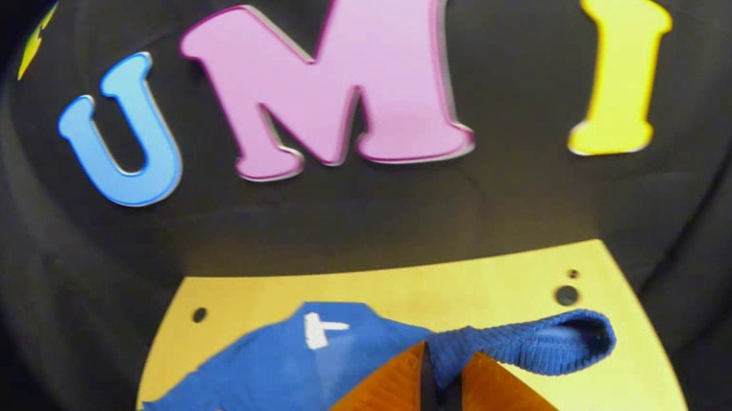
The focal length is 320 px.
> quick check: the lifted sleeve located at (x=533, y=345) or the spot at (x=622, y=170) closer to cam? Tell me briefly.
The lifted sleeve located at (x=533, y=345) is in front.
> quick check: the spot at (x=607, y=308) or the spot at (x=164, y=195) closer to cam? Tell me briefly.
The spot at (x=607, y=308) is in front.
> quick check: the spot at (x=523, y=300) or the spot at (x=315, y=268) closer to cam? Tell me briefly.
The spot at (x=523, y=300) is in front.
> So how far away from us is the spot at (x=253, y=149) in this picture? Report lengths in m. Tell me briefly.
Depth: 0.440m.
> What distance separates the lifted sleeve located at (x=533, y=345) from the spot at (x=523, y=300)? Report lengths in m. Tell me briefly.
roughly 0.444m
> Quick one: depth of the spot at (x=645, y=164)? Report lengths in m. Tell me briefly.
It's 0.381m away.
